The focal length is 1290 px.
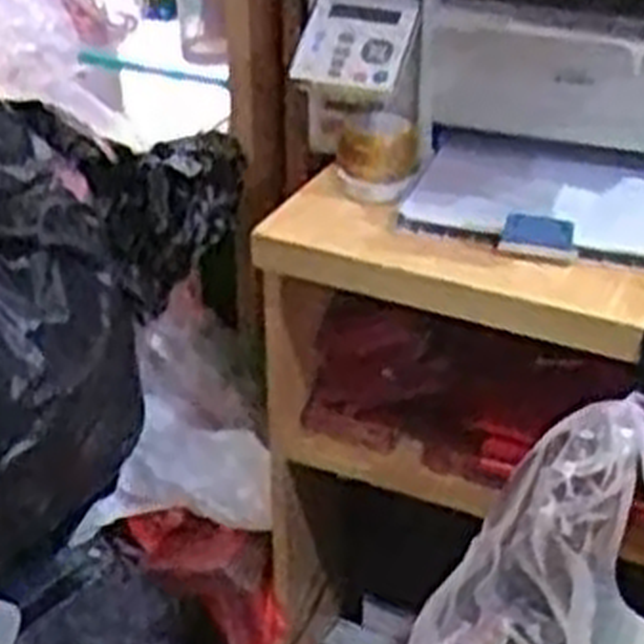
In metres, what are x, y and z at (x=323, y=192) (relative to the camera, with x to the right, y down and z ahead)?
(0.002, -0.109, 1.094)

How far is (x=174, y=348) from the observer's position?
1.28 meters

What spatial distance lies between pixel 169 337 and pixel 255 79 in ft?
0.85

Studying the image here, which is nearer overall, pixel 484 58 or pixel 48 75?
pixel 484 58

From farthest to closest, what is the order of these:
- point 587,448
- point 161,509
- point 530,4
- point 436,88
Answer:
point 161,509
point 436,88
point 530,4
point 587,448

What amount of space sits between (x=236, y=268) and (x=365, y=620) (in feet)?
1.34

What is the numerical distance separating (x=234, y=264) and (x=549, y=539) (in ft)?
2.86

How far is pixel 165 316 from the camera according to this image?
1259mm

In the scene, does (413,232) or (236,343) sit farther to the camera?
(236,343)

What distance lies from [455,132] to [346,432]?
0.917ft

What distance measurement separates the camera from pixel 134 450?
49.00 inches

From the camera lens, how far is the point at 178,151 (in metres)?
1.26

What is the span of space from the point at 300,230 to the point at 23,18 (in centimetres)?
37.2

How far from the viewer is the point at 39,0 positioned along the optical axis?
125.3 centimetres

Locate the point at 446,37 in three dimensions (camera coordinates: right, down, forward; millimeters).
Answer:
(102, -232, 1068)

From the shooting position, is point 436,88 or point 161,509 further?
point 161,509

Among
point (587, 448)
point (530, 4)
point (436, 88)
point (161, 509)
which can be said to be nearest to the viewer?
point (587, 448)

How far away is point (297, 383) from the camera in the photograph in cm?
115.5

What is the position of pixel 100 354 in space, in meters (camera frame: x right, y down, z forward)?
(-0.190, 0.028, 1.114)

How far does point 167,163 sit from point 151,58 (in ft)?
0.54

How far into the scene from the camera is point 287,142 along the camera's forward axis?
121.2 centimetres

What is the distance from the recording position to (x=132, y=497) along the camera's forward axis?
123.7 cm

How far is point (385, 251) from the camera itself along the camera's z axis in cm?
102.6
